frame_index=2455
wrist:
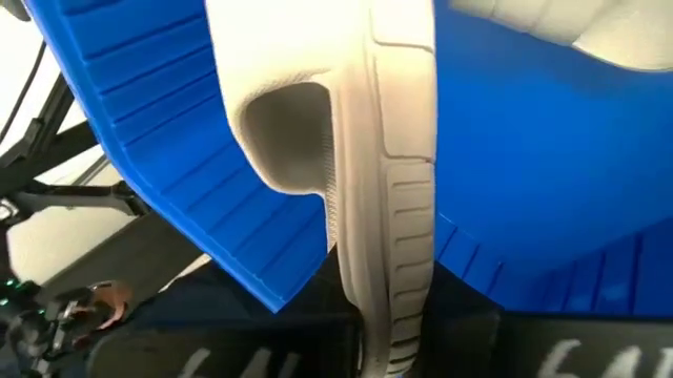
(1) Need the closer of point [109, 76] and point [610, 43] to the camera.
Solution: Point [610, 43].
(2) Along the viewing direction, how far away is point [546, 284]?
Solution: 336 mm.
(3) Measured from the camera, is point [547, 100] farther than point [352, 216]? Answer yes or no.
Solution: Yes.
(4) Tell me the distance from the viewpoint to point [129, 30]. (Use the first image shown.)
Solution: 241 mm.
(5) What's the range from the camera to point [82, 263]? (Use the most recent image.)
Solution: 1871 mm.
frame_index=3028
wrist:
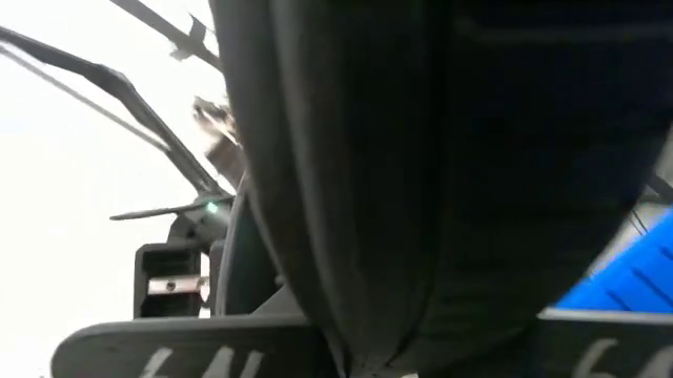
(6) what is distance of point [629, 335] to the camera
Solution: 35 mm.
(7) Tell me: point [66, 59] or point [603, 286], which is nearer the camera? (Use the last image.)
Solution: Point [603, 286].
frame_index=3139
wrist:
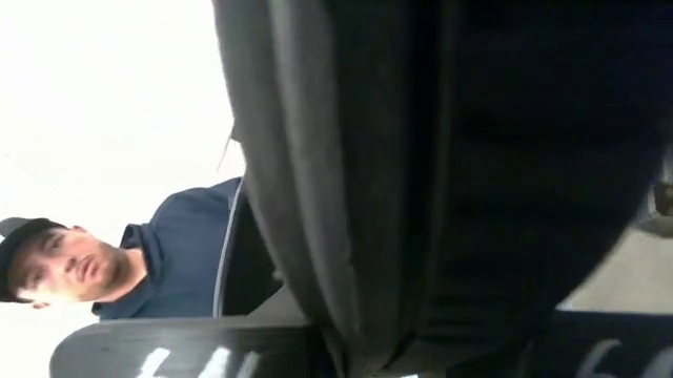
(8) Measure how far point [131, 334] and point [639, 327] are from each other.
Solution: 54 mm.
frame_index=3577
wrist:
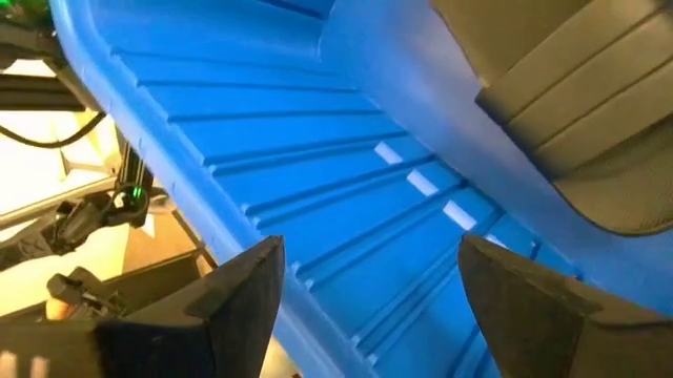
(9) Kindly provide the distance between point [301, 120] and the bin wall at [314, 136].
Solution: 16 mm.
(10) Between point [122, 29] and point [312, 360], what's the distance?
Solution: 204 mm.
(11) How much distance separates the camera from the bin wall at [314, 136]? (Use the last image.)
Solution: 209 mm.
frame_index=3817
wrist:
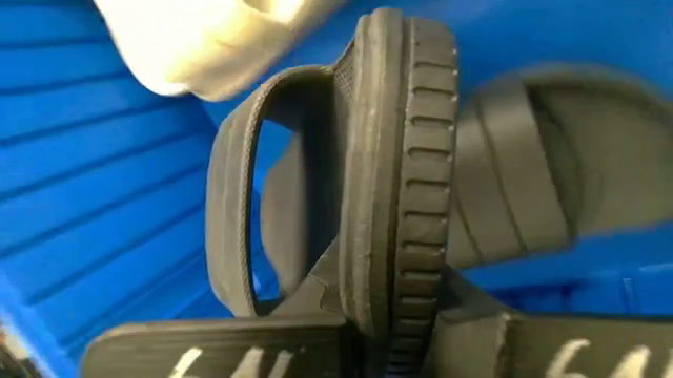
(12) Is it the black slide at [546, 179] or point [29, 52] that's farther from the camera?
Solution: Point [29, 52].
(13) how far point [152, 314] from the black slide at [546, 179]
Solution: 261 mm.
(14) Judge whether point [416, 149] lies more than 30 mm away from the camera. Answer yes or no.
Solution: Yes.
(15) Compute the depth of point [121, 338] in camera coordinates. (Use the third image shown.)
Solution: 35 mm.
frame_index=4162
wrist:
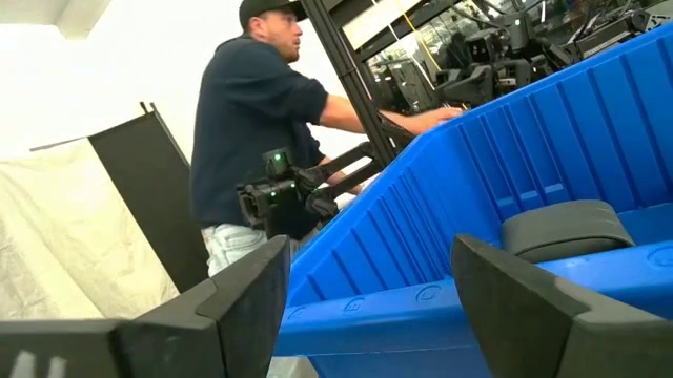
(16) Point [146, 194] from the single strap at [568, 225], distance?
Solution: 2228 mm.
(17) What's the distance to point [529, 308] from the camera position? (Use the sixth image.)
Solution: 69 mm.
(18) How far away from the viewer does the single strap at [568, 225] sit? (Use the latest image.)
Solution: 280 mm.
